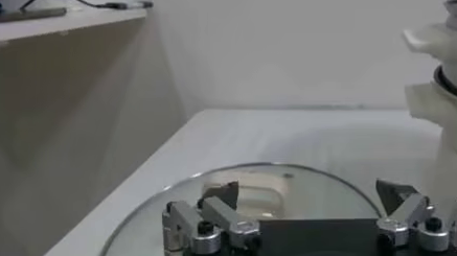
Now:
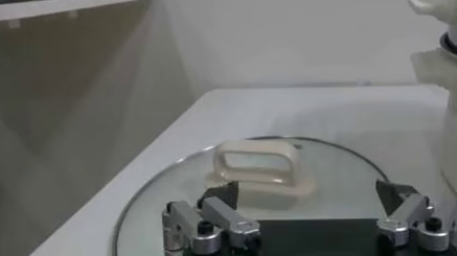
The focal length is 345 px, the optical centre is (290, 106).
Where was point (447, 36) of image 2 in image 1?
[441, 69]
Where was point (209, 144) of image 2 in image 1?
[198, 171]
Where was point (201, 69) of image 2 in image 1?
[193, 89]
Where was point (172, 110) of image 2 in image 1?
[162, 129]
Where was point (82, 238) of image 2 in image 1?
out of view
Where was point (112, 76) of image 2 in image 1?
[102, 94]
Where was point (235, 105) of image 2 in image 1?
[227, 127]
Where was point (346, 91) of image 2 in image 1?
[339, 115]
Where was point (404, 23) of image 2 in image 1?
[397, 49]
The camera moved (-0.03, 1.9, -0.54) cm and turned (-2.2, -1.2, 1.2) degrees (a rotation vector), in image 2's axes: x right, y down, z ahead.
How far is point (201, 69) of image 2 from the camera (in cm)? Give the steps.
In image 1: (193, 89)
Lens distortion: small
With the camera's turn undone = (193, 89) rotated by (2.2, 1.2, -1.2) degrees = (200, 78)
Parallax in y = 78 - 69 = 9 px, too small to triangulate
Depth: about 72.6 cm
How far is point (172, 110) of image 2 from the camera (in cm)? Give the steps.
In image 1: (162, 129)
Lens distortion: small
With the camera's turn undone = (162, 129) rotated by (2.2, 1.2, -1.2) degrees = (171, 118)
Parallax in y = 118 - 110 = 8 px, too small to triangulate
Depth: about 77.0 cm
